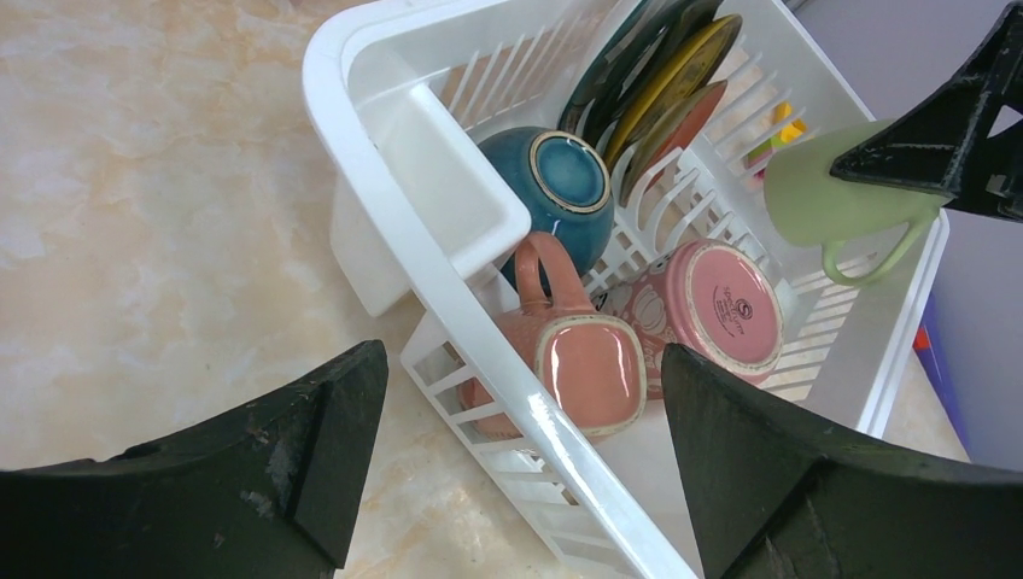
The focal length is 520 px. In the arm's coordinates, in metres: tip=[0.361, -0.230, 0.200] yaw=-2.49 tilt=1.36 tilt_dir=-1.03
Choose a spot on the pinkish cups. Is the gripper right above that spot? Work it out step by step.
Pinkish cups: pixel (591, 375)
Where the gripper would land: (373, 452)
Offset right in the picture ≈ 0.057 m
Offset up in the picture ≈ 0.015 m
Picture right, in the arm's axes = (cos(yaw), sin(yaw)) = (cos(-2.49), sin(-2.49)) = (-0.795, -0.606)
Picture up, in the arm's axes = (-sin(yaw), cos(yaw)) = (0.606, -0.795)
Move = offset right * picture right + offset up * picture up = 0.057 * (-0.795, -0.606) + 0.015 * (0.606, -0.795) = (-0.036, -0.046) m
Target = tip + move = (0.361, -0.230) + (-0.036, -0.046) = (0.325, -0.276) m
Distance to move = sqrt((-0.036)^2 + (-0.046)^2) = 0.058 m
Lined up (within 0.02 m)? 0.058 >= 0.02, so no
